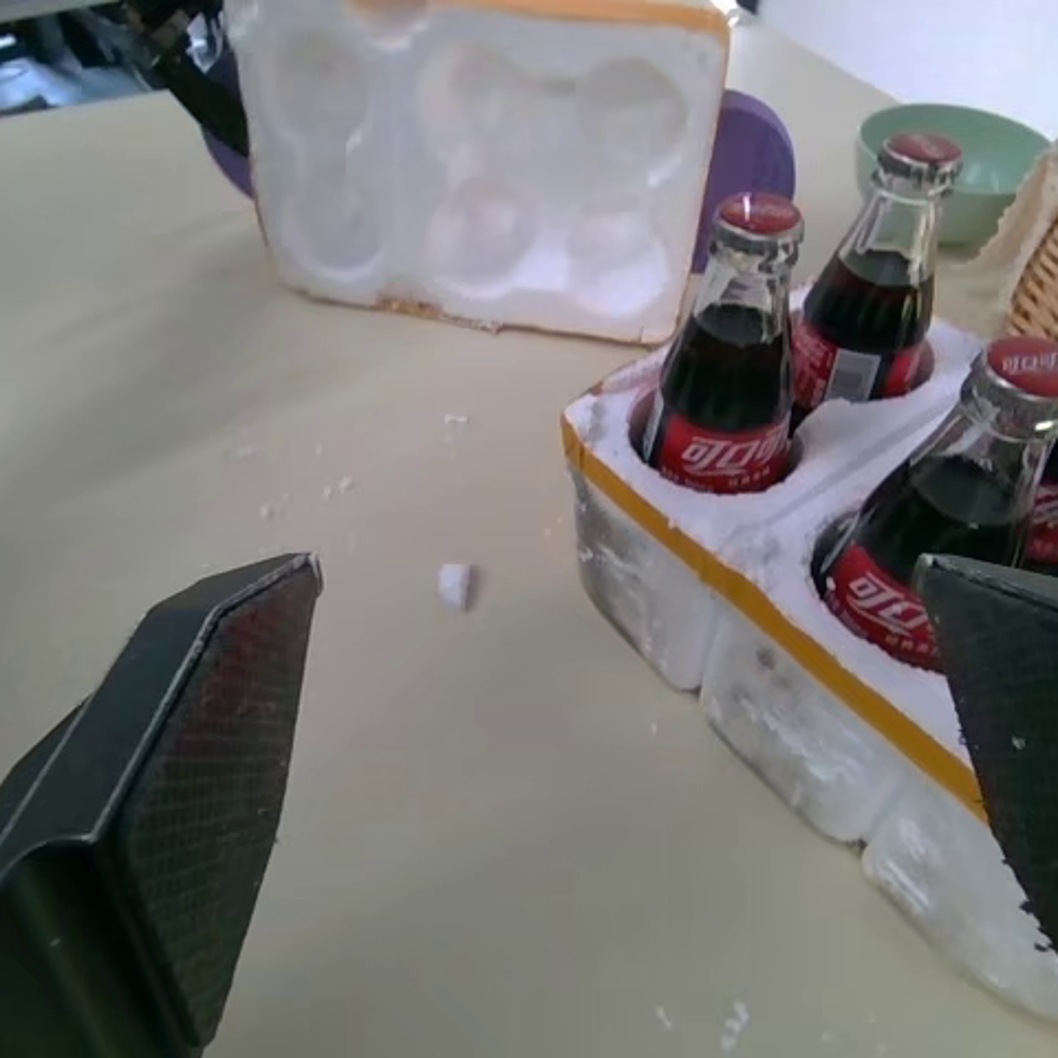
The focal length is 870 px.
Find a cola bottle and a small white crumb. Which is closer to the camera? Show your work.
Cola bottle: pixel (957, 497), depth ≈ 23.4 cm
Small white crumb: pixel (457, 578), depth ≈ 40.6 cm
Comparison: 23.4 < 40.6
Closer: cola bottle
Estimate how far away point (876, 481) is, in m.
0.30
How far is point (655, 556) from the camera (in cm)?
30.8
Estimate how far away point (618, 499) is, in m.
0.31
